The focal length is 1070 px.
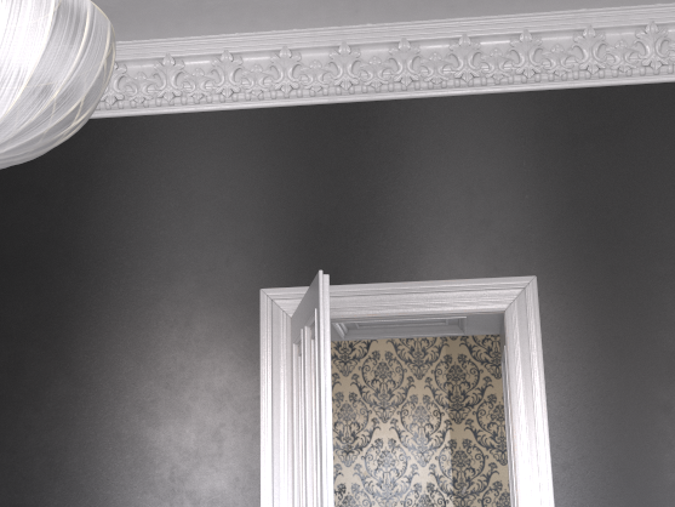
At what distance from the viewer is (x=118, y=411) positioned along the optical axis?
5444mm

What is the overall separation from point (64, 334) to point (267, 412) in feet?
3.76

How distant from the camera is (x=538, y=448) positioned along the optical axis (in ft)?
16.9

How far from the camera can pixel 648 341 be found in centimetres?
523

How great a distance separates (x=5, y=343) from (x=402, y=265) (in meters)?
2.09

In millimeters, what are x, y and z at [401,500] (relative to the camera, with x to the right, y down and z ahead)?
(802, 3066, 13588)

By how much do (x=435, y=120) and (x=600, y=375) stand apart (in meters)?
1.54

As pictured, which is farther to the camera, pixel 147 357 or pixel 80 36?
pixel 147 357

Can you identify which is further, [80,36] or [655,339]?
[655,339]

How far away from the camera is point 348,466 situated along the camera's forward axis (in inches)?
525

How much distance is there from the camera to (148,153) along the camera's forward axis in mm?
5754

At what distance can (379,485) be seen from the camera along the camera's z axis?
13486 mm

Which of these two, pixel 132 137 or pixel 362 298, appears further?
pixel 132 137

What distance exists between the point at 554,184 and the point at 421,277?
830mm

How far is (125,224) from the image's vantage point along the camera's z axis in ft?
18.6

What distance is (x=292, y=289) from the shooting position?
547cm

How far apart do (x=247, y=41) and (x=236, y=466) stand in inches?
87.1

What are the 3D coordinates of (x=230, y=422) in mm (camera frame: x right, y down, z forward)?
(-526, 832, 5368)

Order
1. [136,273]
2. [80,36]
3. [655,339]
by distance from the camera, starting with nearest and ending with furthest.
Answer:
1. [80,36]
2. [655,339]
3. [136,273]

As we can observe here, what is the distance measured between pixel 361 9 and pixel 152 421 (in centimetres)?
234

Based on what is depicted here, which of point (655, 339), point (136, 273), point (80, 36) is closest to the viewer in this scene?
point (80, 36)

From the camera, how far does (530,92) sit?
5589 millimetres

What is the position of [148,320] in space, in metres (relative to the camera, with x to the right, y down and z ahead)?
(-0.97, 0.34, 5.54)
